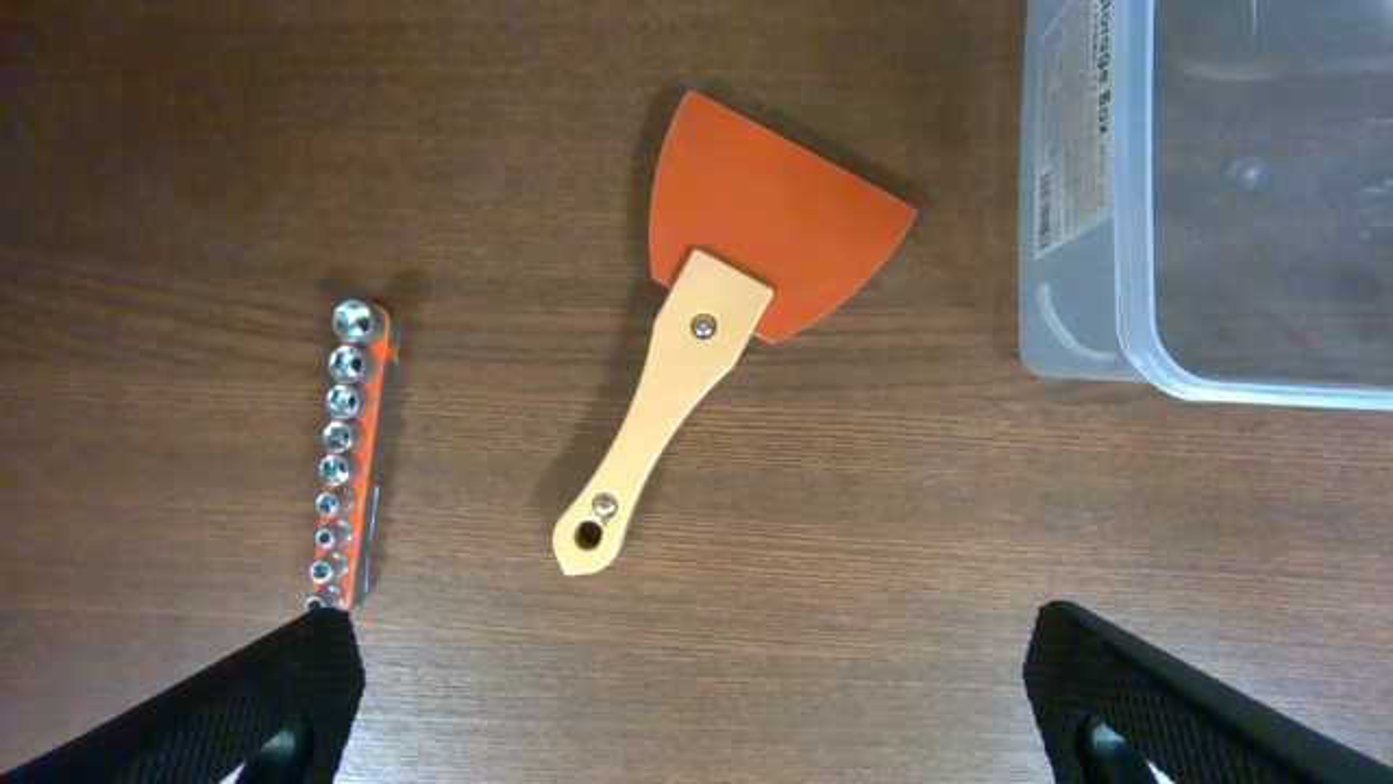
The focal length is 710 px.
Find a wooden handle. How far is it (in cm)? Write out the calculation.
Position in the image: (719, 301)
Edges: (568, 574), (735, 268)
Apparent span = sqrt((735 - 568)^2 + (574 - 268)^2) = 349 px
Actual span ≈ 12.8 cm
Distance from the camera = focal length * actual span / apparent span = 710 * 12.8 / 349 = 26.0 cm
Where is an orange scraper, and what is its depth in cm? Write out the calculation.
Position in the image: (775, 231)
Edges: (579, 573), (802, 151)
Apparent span = sqrt((802 - 579)^2 + (573 - 151)^2) = 477 px
Actual span ≈ 17.7 cm
Distance from the camera = focal length * actual span / apparent span = 710 * 17.7 / 477 = 26.3 cm
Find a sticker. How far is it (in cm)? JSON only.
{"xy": [1071, 127], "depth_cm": 21.8}
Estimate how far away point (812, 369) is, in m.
0.275
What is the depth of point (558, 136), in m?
0.283
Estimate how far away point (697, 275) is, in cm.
26.1
